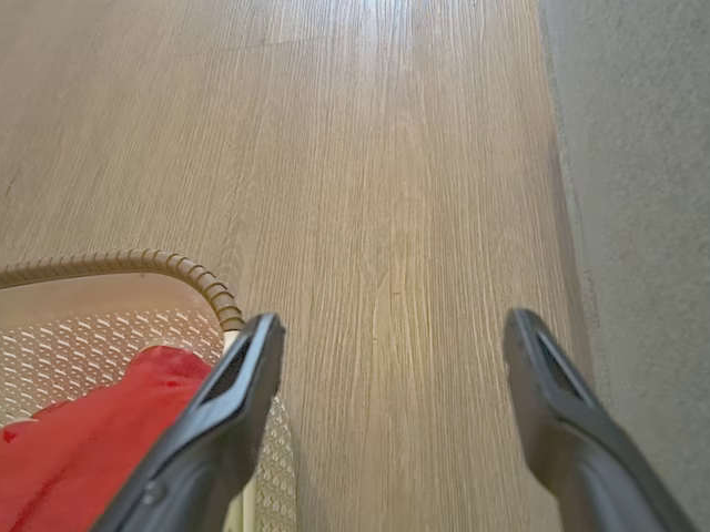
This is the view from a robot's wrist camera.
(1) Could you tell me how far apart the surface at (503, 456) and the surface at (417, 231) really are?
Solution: Around 0.18 metres
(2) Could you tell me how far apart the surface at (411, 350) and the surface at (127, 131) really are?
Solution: Around 0.37 metres
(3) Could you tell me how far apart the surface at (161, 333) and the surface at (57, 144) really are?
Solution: Around 0.37 metres
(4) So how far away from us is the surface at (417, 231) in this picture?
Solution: Around 0.44 metres
